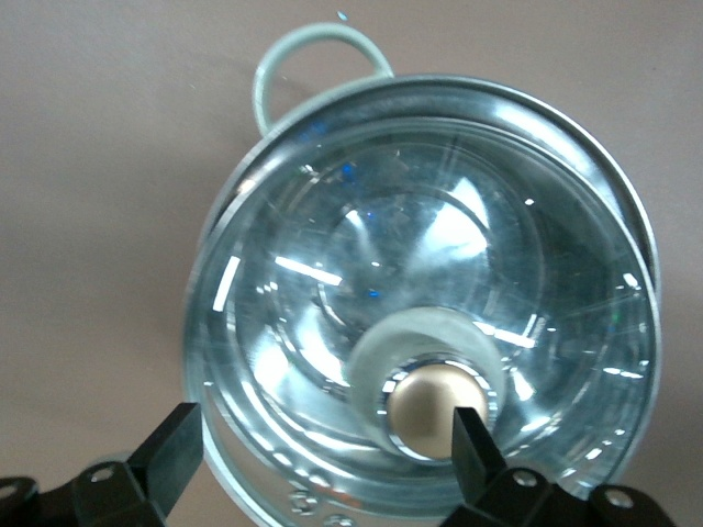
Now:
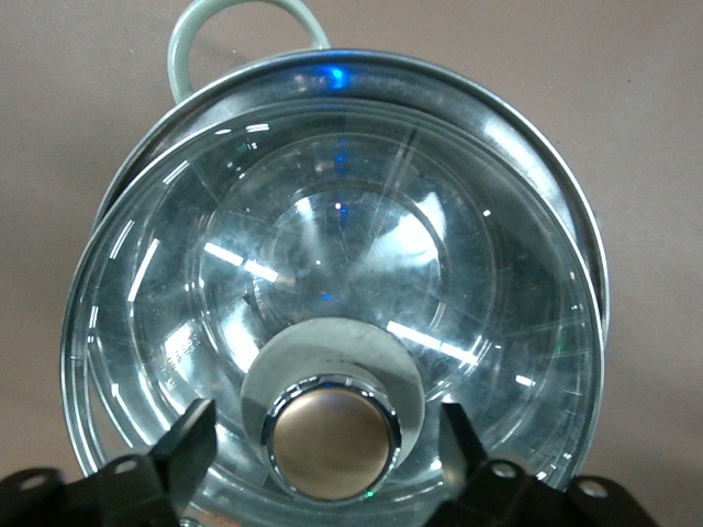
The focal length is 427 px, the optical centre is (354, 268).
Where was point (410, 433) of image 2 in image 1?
[499, 400]
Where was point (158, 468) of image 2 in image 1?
on the gripper
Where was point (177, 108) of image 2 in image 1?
[268, 138]
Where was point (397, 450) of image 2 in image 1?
[493, 414]
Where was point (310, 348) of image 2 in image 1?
[406, 334]
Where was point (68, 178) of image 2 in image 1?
[143, 205]
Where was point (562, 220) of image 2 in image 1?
[610, 206]
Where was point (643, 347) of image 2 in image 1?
[687, 319]
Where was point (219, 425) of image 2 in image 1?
[309, 413]
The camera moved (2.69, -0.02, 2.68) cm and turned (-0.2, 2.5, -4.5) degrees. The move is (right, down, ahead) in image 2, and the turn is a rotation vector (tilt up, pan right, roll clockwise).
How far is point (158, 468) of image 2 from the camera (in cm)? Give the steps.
Same point in image 1: it moves with the camera, so can't triangulate
Depth by eye ≈ 11.4 cm
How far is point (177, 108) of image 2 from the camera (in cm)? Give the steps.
Same point in image 1: (268, 138)
Lens distortion: small
With the camera's turn undone = (268, 138) rotated by (0.2, -2.5, 4.5) degrees = (259, 128)
Parallax in x = 259 - 177 = 82 px
Pixels from centre = 259 - 354 = -95 px
Depth = (focal length * move right - pixels from centre * move ahead) / parallax = (427 * 2.69 - (-95) * 2.68) / 82 = (1148.63 - (-254.6)) / 82 = 1403.23 / 82 = 17.1 cm
